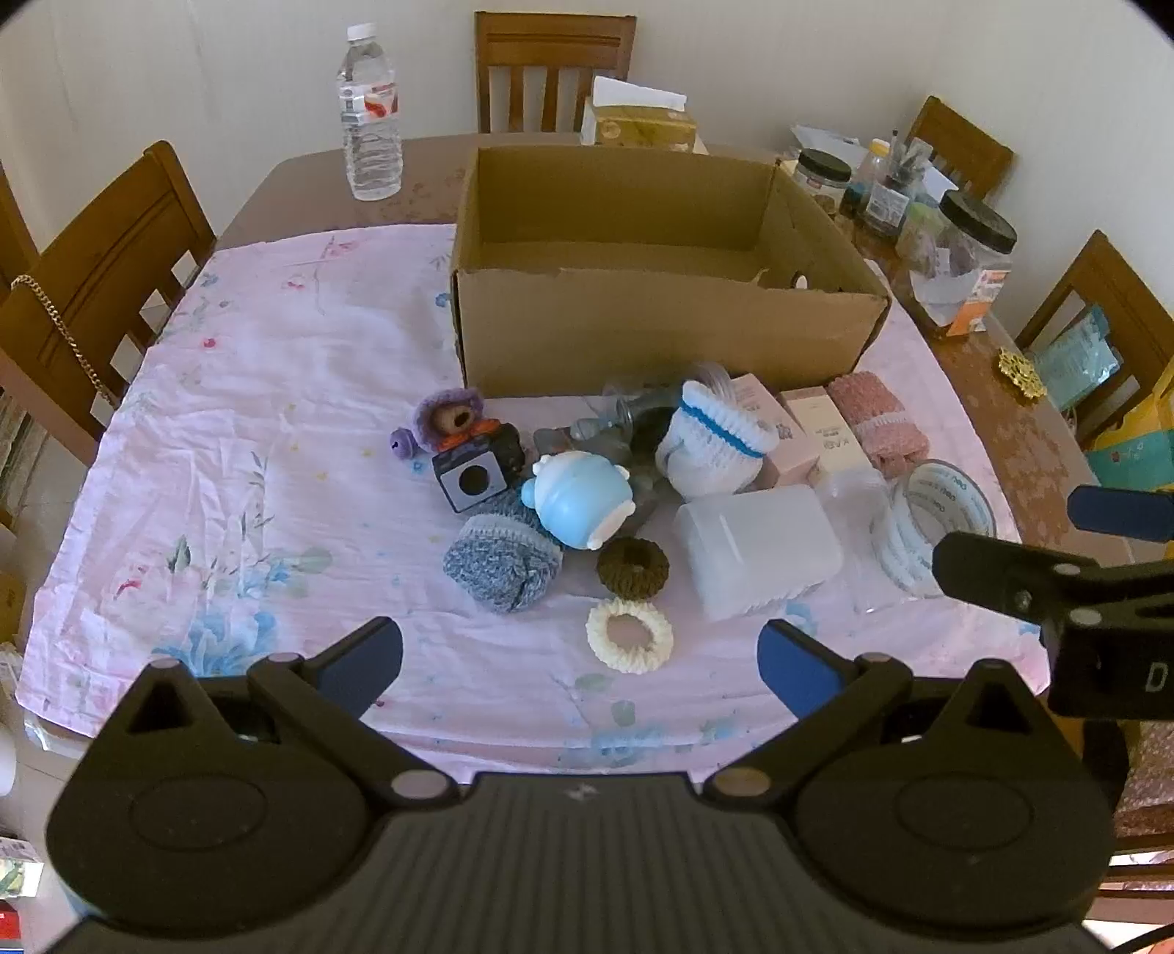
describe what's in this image A gripper faces a table with a floral cloth, where a pile of small items such as toys, knitted pieces, hair ties and tape sits in front of an open cardboard box, with chairs, jars and a water bottle around it.
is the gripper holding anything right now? No, it's empty.
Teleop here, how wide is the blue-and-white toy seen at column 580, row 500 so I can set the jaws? About 53 millimeters.
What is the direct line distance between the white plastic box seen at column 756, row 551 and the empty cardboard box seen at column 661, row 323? About 149 millimeters.
